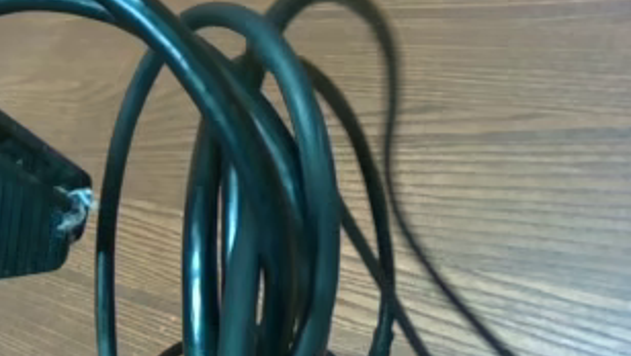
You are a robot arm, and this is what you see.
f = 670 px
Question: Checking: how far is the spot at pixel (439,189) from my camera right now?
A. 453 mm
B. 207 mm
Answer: A

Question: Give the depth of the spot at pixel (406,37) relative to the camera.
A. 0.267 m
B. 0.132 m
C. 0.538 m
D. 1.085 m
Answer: C

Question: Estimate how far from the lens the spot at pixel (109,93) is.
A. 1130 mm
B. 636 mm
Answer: B

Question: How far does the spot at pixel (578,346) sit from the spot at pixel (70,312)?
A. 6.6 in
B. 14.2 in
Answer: B

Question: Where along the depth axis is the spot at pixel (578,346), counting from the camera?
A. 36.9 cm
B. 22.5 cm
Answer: A

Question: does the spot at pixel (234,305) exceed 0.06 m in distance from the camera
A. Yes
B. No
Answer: A

